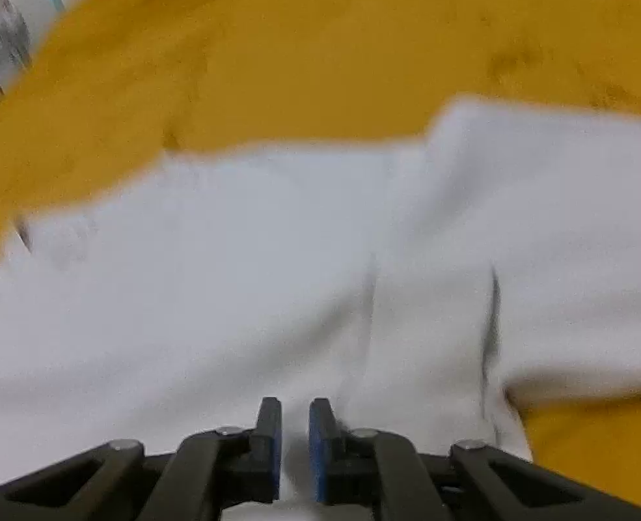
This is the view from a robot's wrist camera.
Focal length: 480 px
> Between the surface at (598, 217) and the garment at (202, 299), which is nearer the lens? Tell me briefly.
Looks like the surface at (598, 217).
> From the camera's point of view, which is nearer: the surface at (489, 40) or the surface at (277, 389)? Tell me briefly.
That would be the surface at (277, 389).
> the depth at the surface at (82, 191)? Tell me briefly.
45.1 cm, roughly.
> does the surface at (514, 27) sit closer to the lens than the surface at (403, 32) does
Yes.
